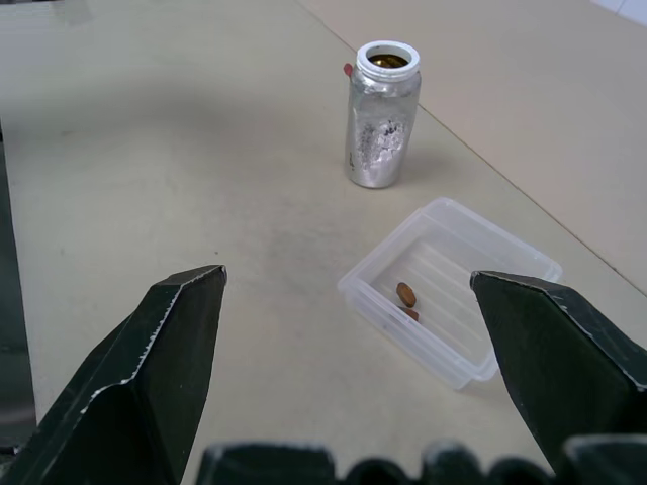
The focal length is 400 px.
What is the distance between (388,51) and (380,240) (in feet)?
0.475

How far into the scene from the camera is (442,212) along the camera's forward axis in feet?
1.047

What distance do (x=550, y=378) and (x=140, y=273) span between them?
0.283 m

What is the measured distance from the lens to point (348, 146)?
0.340m

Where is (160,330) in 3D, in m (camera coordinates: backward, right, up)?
(-0.066, -0.026, -0.015)

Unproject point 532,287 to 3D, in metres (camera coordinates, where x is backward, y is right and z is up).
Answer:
(-0.078, 0.042, -0.009)

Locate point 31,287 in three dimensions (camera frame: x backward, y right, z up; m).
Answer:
(-0.286, -0.207, -0.033)

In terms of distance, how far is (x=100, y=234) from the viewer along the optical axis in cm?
31.7

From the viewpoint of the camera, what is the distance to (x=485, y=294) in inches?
3.80

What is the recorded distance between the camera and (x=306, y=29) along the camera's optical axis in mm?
526

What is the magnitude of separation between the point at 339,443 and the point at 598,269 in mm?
235

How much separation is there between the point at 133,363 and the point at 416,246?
274 mm

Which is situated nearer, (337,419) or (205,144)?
(337,419)

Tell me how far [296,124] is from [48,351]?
0.932 ft

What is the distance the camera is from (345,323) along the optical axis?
0.273 meters

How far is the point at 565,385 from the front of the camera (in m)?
0.069

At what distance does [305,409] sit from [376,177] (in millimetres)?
196

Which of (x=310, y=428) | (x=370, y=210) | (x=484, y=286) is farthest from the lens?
(x=370, y=210)

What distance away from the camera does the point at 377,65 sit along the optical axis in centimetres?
30.2

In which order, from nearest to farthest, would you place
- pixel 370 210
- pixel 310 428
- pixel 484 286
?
pixel 484 286, pixel 310 428, pixel 370 210

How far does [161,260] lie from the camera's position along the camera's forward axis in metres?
0.303

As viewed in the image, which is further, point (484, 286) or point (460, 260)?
point (460, 260)
